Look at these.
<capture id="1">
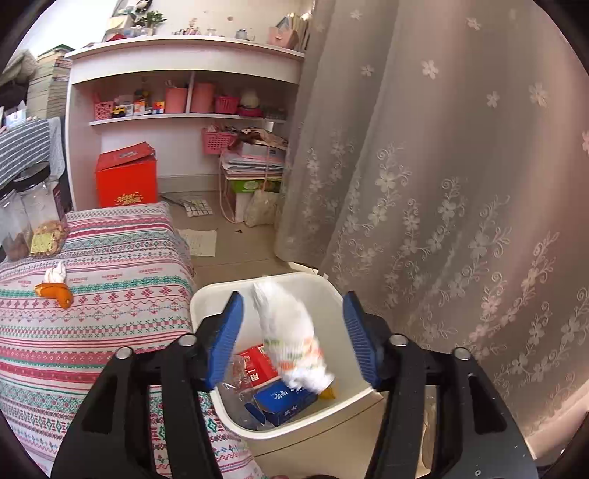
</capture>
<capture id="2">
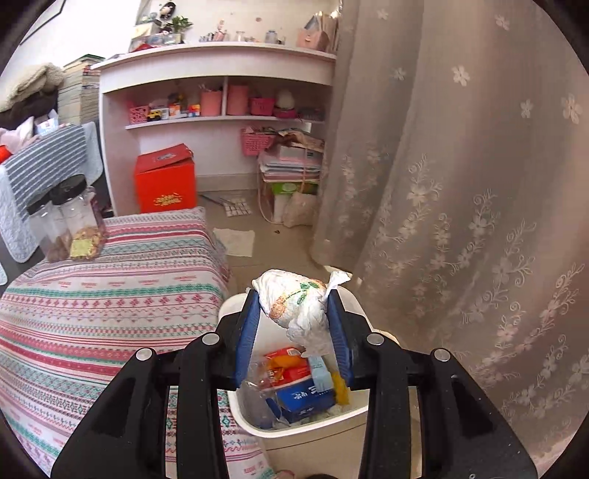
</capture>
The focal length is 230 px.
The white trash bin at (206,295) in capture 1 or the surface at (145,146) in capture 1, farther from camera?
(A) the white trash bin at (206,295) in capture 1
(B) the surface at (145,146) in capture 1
B
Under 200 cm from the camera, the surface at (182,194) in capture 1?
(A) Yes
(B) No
A
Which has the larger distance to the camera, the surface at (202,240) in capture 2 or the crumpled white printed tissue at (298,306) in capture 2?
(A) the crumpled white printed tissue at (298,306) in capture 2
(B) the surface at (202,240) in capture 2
B
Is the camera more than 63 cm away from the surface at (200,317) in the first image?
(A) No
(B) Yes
A
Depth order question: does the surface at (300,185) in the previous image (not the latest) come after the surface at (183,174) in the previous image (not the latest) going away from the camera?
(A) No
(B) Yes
A
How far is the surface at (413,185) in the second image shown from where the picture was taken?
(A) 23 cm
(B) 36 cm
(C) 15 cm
B
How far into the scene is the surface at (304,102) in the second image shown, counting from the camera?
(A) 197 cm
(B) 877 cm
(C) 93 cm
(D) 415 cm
C
